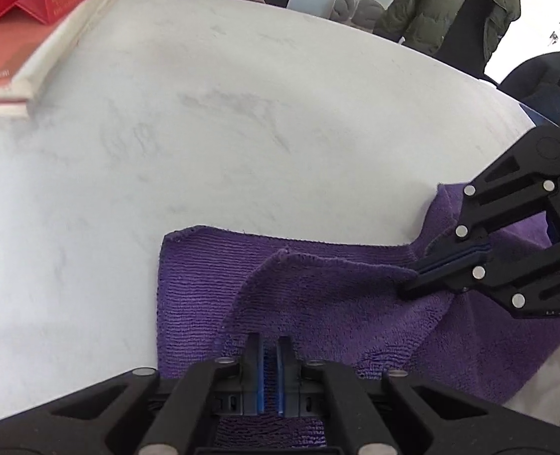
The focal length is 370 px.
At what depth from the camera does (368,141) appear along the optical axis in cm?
30.1

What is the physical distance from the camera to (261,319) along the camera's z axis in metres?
0.167

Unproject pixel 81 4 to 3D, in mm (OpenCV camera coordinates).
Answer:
(-183, -215, 268)

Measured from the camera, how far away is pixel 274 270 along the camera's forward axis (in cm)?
17.3

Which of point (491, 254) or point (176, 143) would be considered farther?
point (176, 143)

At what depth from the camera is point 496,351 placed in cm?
19.9

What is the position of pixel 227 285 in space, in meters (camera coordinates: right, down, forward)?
(-0.025, 0.027, 0.174)

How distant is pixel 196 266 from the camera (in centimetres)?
17.8

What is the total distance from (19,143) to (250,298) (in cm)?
18.0

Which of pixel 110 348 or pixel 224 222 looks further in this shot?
pixel 224 222

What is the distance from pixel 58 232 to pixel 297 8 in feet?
6.287

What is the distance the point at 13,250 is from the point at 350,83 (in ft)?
1.096

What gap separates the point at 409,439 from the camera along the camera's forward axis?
2.72 inches

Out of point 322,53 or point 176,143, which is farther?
point 322,53

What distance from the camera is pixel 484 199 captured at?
0.190 metres

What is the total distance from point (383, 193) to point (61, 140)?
0.225 metres

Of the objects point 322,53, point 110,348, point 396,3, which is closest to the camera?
point 110,348

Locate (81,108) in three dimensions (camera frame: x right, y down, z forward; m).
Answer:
(-0.139, -0.088, 0.228)

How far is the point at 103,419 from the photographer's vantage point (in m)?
0.063

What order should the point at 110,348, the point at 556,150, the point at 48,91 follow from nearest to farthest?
the point at 110,348 → the point at 556,150 → the point at 48,91

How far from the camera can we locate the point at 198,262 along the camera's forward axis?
179 mm

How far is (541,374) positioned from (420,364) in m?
0.124

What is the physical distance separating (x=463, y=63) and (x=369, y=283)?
1465 millimetres
